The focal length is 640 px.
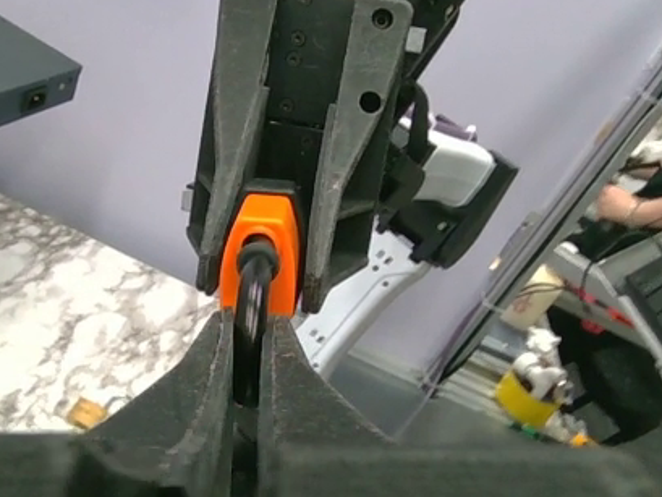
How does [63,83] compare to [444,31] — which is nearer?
[444,31]

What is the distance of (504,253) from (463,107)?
8.45 inches

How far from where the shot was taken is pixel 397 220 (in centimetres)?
62.6

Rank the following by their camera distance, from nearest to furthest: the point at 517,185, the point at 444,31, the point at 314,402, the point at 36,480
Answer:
the point at 36,480 < the point at 314,402 < the point at 444,31 < the point at 517,185

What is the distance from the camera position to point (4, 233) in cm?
85.3

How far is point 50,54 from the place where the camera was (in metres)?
0.645

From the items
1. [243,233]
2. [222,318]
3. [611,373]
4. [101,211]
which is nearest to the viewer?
[222,318]

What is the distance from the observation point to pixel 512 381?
105.2 cm

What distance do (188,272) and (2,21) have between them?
1.498 ft

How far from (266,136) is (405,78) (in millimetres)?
121

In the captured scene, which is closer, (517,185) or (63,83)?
(63,83)

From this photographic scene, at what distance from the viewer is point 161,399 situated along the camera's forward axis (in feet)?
0.299

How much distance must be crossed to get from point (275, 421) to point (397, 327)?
90.9 centimetres

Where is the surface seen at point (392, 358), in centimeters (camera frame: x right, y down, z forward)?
(9.4, 17.2, 100.4)

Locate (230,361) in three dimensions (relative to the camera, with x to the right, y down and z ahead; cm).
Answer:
(-2.1, 2.3, 12.8)

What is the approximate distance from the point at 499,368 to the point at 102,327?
2.246 ft

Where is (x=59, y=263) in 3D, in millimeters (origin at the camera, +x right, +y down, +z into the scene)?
(-380, 21, 856)

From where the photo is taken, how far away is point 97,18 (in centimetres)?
80.3

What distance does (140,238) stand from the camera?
96.7 cm

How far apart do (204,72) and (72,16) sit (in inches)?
7.45

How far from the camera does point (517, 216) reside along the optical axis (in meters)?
0.870

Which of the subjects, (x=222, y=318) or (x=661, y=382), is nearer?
(x=222, y=318)

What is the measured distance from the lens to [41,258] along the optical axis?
0.850 metres
